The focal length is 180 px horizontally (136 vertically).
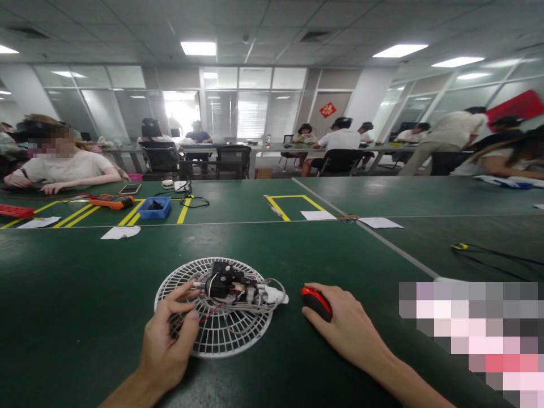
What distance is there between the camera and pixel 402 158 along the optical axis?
4211 mm

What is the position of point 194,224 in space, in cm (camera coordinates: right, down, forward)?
(-26.7, 9.5, 57.1)

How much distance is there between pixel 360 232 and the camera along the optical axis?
650mm

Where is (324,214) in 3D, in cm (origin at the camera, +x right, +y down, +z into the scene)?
(18.5, 5.4, 75.2)

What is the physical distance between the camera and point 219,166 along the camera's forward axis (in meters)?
2.75

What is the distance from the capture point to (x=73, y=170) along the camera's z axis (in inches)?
34.20

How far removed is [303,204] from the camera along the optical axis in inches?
32.27

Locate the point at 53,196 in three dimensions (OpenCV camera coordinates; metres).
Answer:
(-1.089, -0.061, 0.663)

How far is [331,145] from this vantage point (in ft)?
8.55

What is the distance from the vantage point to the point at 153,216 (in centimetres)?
56.0

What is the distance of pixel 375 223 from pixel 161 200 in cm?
79.2

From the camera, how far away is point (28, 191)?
647 mm

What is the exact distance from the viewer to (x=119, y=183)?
0.93m
